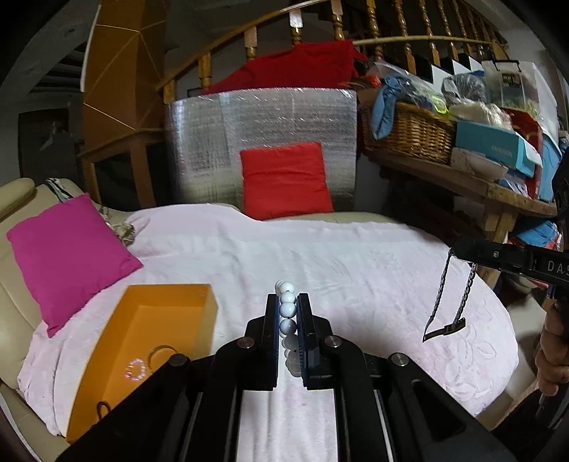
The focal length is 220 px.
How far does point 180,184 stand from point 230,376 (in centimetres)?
122.7

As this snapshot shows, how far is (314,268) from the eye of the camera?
20.34 inches

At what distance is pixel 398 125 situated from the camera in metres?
0.658

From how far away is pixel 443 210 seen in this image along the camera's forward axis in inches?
32.37

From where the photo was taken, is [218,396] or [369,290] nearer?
[218,396]

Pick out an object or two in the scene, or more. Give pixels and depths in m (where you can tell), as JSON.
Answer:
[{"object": "silver foil panel", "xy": [263, 142], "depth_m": 1.027}, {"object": "red cushion", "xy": [285, 178], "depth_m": 0.967}, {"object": "wicker basket", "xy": [409, 132], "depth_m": 0.647}, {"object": "band", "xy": [445, 306]}, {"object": "white bead bracelet", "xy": [287, 313]}, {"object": "orange box", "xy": [117, 338], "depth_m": 0.301}]

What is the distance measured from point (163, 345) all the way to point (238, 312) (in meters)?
0.161

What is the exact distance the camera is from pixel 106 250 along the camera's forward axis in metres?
0.492

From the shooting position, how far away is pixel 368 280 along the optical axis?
461 mm

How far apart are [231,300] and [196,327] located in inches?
3.85

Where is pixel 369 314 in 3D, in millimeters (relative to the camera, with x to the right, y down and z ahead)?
(160, 132, 373)

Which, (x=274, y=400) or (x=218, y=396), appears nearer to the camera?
(x=218, y=396)

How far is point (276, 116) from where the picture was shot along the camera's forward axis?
962mm

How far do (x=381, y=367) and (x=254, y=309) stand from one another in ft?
1.176

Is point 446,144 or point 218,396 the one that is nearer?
point 218,396

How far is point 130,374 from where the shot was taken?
25.3 centimetres

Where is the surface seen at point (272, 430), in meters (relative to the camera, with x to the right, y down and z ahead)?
(-0.015, 0.241, 0.206)

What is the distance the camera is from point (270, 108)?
940 millimetres
